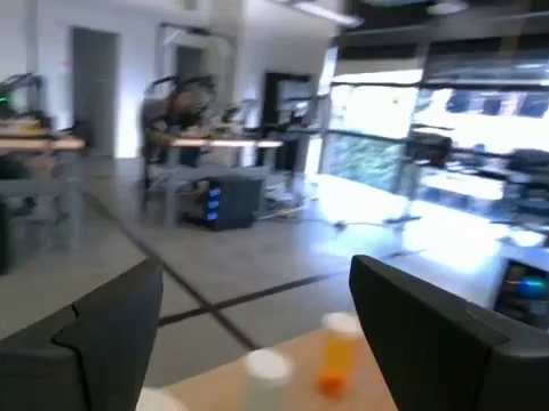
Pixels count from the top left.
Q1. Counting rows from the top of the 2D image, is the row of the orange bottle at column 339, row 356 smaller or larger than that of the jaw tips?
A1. The row number is larger for the orange bottle at column 339, row 356.

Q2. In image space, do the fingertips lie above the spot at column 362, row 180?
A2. No.

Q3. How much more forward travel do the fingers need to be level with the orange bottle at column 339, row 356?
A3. Roughly 5.0 inches ahead of the tips.

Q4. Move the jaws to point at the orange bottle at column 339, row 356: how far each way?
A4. 3.1 inches to the right and 5.7 inches down should do it.

